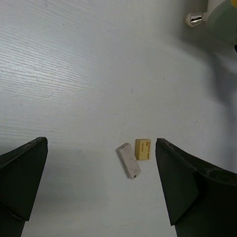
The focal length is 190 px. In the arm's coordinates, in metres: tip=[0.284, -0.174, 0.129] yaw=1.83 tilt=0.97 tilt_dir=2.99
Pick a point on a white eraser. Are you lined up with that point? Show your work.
White eraser: at (128, 160)
Going straight down, the gripper lands at: (58, 130)
Error right in the image ≈ 0.103 m
Error up in the image ≈ -0.048 m
Image right, in the arm's axes = (cos(yaw), sin(yaw)) = (cos(1.83), sin(1.83)) = (-0.256, 0.967)
Image up, in the arm's axes = (-sin(yaw), cos(yaw)) = (-0.967, -0.256)
Move = error right · image right + error up · image up = 0.103 · (-0.256, 0.967) + (-0.048) · (-0.967, -0.256) = (0.020, 0.112) m
New position = tip + move = (0.284, -0.174) + (0.020, 0.112) = (0.304, -0.062) m
Length of the move = √(0.020² + 0.112²) = 0.114 m
Lined up (within 0.02 m)? 0.114 ≥ 0.02, so no
